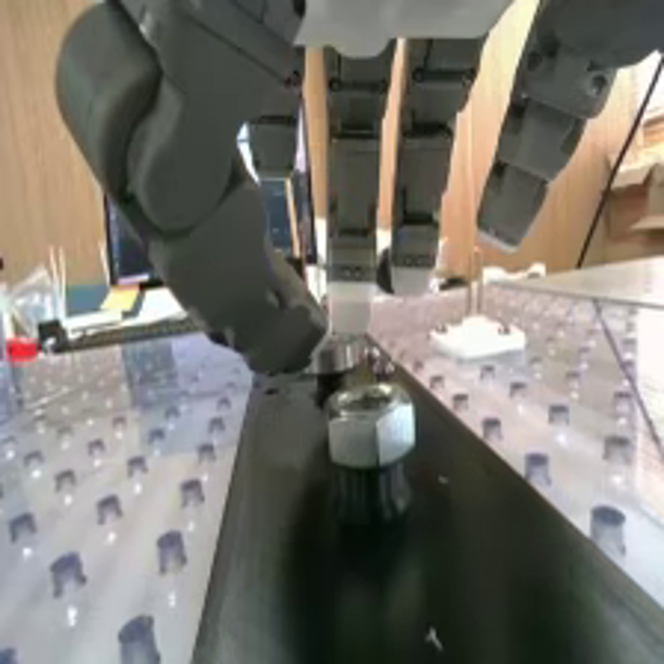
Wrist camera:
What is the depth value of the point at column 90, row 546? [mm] About 104 mm.
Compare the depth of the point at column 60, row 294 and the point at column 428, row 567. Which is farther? The point at column 60, row 294.
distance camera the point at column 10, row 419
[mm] About 216 mm.
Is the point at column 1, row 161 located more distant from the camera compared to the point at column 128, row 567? Yes.
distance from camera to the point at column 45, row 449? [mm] About 171 mm.
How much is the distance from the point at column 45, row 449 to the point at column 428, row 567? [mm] About 171 mm.
